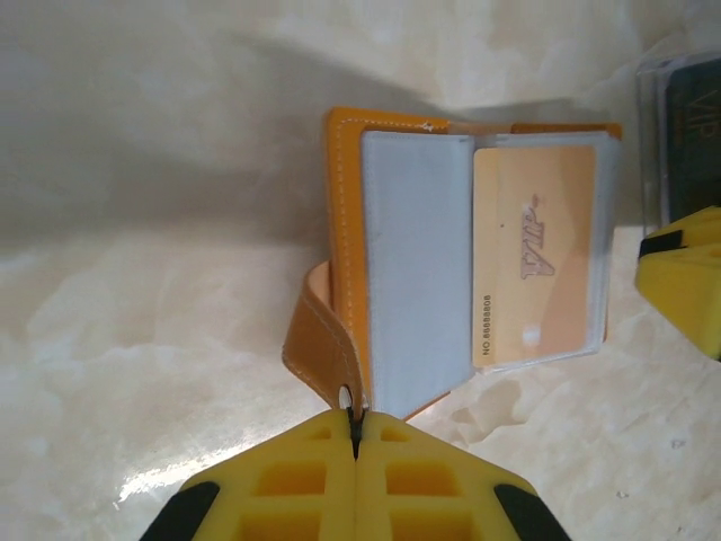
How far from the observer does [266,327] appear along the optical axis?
15.6cm

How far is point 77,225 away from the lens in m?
0.128

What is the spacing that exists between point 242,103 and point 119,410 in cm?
10.6

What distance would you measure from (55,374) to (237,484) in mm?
100

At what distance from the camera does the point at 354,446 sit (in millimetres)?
75

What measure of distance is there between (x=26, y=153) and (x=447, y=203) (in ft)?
0.417

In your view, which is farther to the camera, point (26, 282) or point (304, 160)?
point (304, 160)

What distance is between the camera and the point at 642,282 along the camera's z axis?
0.571ft

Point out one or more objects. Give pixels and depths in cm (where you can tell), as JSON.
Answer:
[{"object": "peach card marked VIP", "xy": [536, 255], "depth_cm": 17.4}, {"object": "clear plastic case", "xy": [682, 125]}, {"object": "card holder", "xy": [344, 227], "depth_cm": 13.0}, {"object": "pale grey-blue credit card", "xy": [417, 271], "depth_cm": 15.0}]

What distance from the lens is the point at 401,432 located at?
0.264 feet

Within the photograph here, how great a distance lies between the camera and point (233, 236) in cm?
14.6

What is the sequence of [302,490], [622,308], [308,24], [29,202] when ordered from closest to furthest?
[302,490] < [29,202] < [308,24] < [622,308]

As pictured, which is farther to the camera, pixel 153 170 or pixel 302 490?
pixel 153 170

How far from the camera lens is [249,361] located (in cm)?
15.5

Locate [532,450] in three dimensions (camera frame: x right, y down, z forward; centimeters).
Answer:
(9.0, 8.9, 22.2)

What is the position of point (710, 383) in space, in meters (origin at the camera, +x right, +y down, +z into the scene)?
(0.227, 0.070, 0.279)

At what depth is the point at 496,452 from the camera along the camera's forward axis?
212 millimetres

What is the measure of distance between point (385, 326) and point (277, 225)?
50mm
